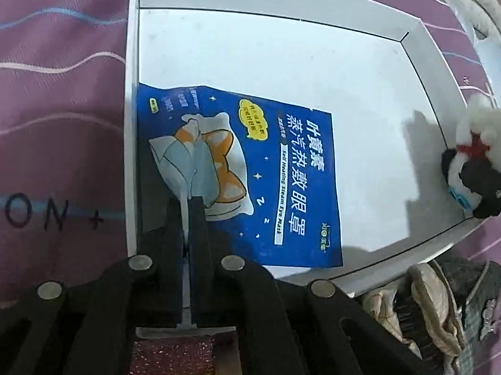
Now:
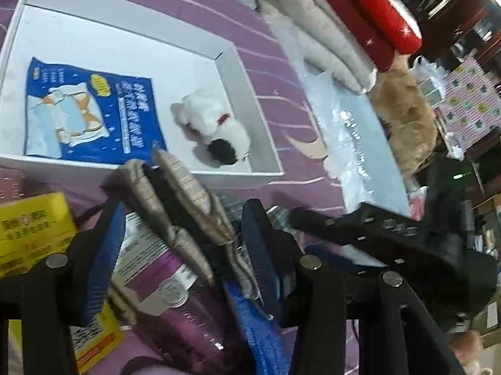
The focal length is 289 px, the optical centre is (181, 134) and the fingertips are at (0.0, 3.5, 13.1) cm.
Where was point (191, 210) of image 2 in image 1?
[431, 329]
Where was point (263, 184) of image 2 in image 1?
[465, 234]
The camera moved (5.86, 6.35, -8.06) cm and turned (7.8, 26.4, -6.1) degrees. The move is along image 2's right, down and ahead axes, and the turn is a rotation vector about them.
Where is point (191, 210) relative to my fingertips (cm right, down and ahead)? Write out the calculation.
Same point in image 1: (431, 329)
Lens distortion: too large to triangulate
Depth by eye ≈ 17.4 cm
Right of the camera ≈ 0.7 cm
Down from the camera ≈ 4.7 cm
Offset = (right, down, depth) − fingertips = (0.7, 4.7, 17.4) − (0.0, 3.5, 13.1) = (0.7, 1.2, 4.3) cm
Would closing now pinch that exact spot? no
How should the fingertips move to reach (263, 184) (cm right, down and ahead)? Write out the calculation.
Same point in image 1: (465, 234)
Lens distortion: too large to triangulate
Depth by eye ≈ 28.5 cm
Right of the camera ≈ 8.4 cm
Down from the camera ≈ 5.2 cm
Offset = (right, down, depth) − fingertips = (8.4, 5.2, 28.5) − (0.0, 3.5, 13.1) = (8.4, 1.7, 15.4) cm
Would closing now pinch that exact spot? no
